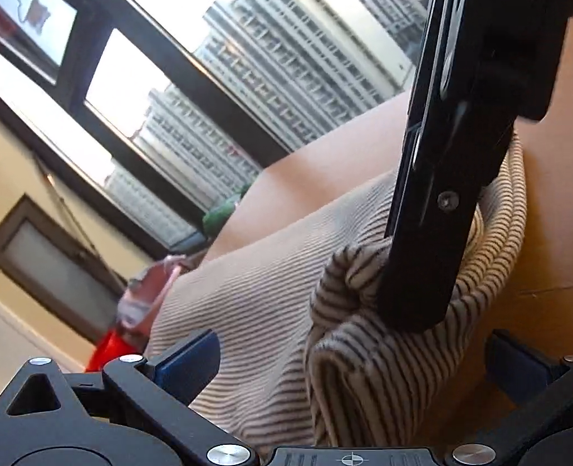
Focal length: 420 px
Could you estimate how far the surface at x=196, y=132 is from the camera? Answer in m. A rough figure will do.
1.53

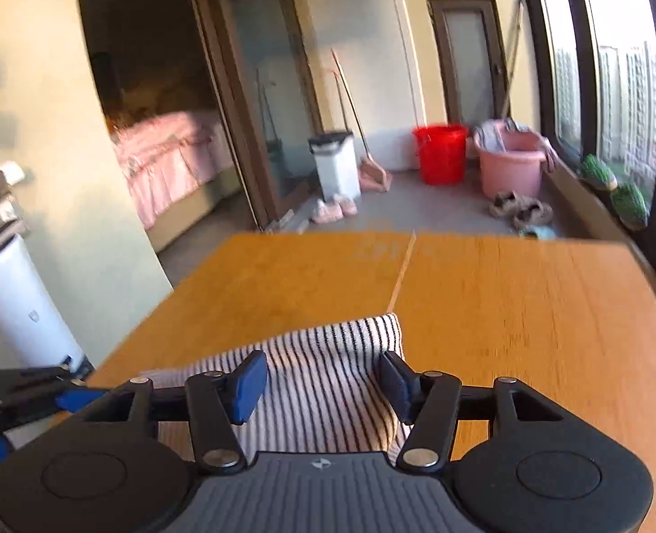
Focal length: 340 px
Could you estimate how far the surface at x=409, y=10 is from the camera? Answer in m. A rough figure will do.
1.61

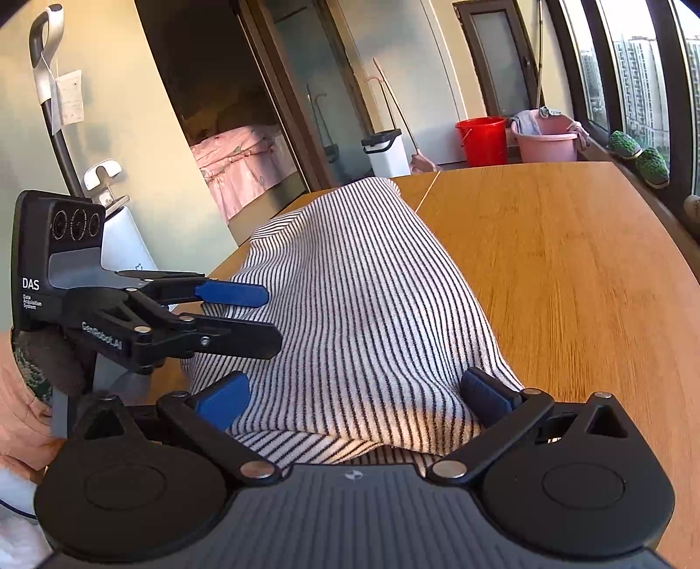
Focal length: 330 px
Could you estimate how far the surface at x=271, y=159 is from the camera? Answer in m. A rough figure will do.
2.07

